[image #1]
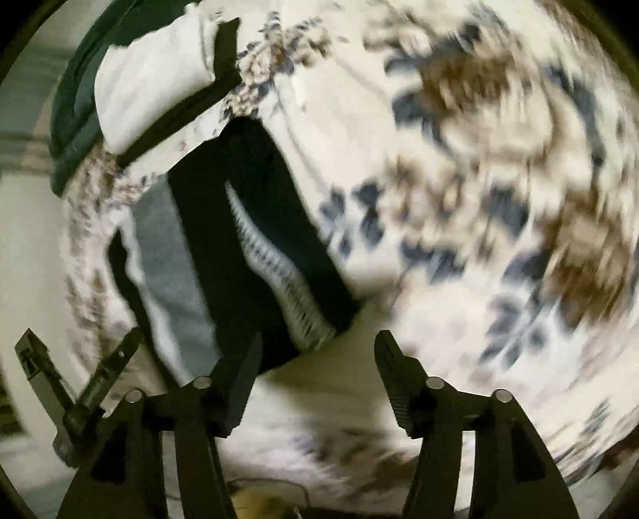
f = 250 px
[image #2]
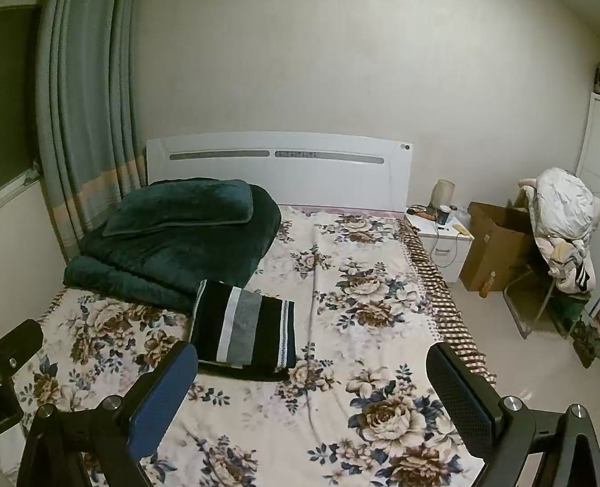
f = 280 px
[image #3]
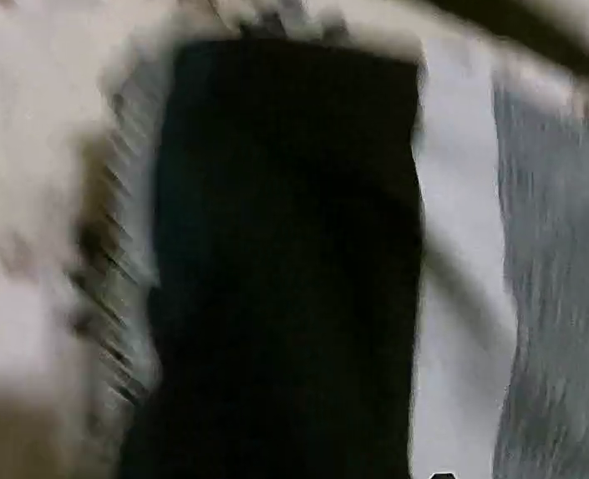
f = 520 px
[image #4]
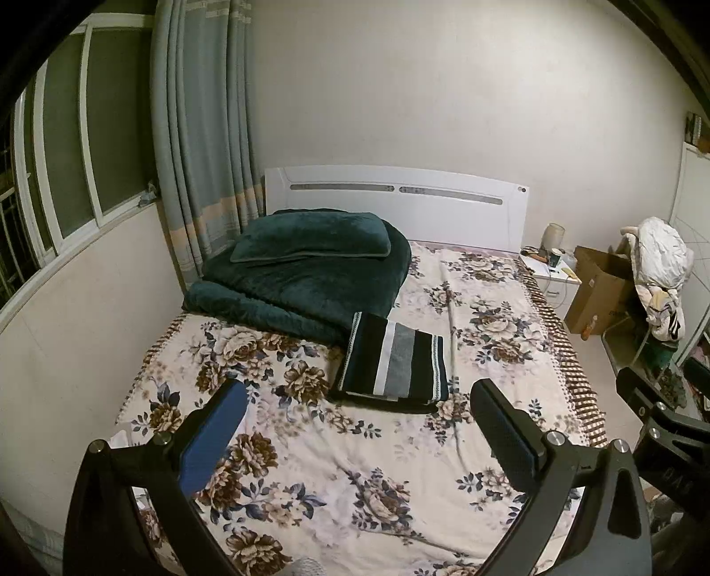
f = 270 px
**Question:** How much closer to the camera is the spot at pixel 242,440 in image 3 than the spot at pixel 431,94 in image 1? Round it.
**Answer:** 5 centimetres

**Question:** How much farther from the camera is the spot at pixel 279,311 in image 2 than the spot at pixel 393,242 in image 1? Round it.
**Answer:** 58 centimetres

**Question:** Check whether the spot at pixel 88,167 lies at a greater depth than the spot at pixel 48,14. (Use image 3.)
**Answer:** no

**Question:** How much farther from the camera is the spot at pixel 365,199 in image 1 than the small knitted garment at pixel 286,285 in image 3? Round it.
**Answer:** 6 centimetres

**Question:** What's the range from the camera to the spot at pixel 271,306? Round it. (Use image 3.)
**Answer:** roughly 15 centimetres

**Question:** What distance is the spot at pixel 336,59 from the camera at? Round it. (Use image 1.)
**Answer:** roughly 22 centimetres

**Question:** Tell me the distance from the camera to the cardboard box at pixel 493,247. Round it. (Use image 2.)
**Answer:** roughly 151 centimetres

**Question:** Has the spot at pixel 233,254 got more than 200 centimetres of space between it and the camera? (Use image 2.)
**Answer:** no

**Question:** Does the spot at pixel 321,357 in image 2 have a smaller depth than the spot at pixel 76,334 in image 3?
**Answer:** no

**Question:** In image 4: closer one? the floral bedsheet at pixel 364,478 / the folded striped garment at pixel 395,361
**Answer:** the floral bedsheet

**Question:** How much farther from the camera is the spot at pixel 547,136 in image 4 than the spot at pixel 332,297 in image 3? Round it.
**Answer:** 102 centimetres

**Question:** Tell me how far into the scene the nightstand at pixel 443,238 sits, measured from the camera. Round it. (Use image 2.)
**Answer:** roughly 154 centimetres

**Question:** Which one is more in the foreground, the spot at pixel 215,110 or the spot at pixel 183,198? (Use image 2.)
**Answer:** the spot at pixel 183,198

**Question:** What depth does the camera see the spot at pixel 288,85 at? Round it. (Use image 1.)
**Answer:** roughly 24 centimetres

